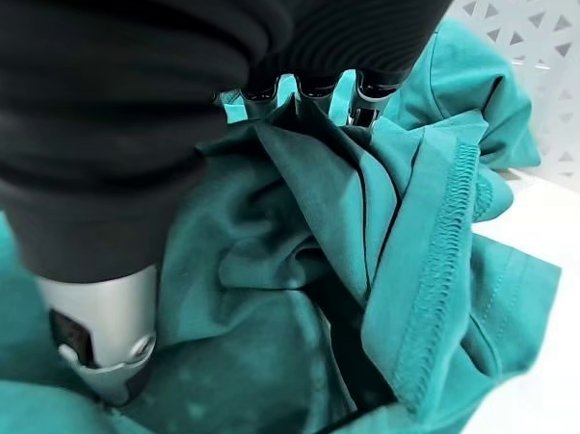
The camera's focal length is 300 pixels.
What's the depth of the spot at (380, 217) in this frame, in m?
About 0.103m from the camera.
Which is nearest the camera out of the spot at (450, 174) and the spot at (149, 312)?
The spot at (149, 312) is the nearer one.
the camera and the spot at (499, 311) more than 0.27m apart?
Nope.
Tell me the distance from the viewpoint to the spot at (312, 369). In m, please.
Roughly 0.102m.
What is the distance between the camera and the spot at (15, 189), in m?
0.045m.
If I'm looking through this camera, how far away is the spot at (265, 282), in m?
Its depth is about 0.108m.
